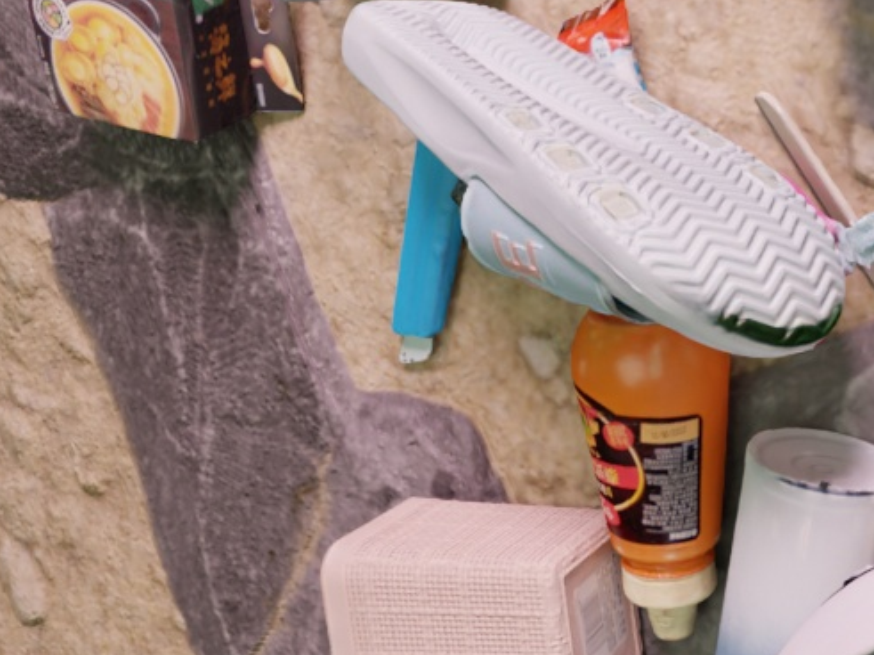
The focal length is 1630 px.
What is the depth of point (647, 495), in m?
0.657
